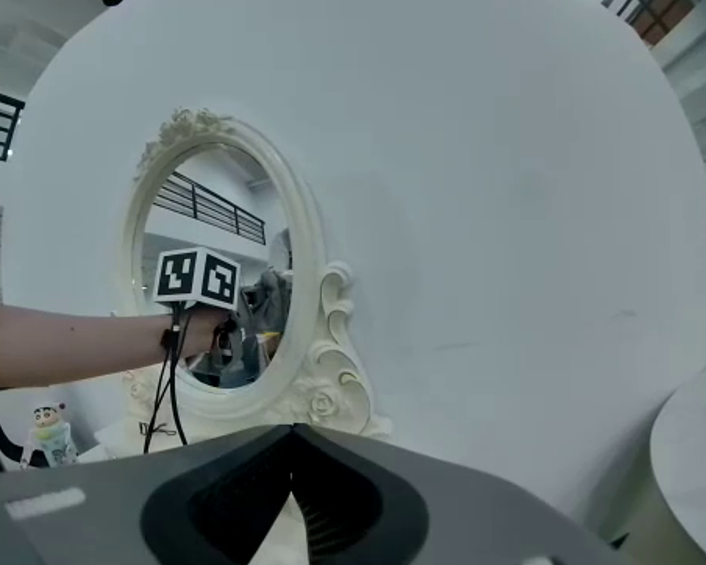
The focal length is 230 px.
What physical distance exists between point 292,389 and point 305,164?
40.8cm

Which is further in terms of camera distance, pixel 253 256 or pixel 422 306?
pixel 253 256

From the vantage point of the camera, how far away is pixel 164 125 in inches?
15.19

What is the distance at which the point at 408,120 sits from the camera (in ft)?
1.308

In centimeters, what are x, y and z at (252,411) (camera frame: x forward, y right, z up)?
(39.1, -19.1, -25.4)

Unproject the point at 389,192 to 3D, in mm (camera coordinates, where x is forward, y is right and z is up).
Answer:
(395, 64, 149)

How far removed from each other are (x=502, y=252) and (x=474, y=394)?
246mm

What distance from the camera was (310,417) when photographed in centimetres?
38.6

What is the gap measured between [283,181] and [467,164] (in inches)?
12.59

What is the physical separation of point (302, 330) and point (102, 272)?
0.600 metres

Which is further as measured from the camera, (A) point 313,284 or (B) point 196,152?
(B) point 196,152

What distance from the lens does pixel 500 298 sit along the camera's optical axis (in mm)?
389

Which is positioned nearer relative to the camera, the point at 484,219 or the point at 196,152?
the point at 484,219

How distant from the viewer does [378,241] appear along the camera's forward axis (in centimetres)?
39.5

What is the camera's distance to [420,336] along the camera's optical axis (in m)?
0.391

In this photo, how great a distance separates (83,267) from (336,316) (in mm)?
773

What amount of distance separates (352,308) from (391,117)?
1.141 ft

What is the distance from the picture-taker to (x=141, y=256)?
1.533 ft

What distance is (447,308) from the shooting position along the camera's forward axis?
1.281ft

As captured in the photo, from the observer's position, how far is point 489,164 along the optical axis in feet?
1.295

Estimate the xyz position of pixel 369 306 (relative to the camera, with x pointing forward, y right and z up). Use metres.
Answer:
(0.395, 0.028, -0.039)
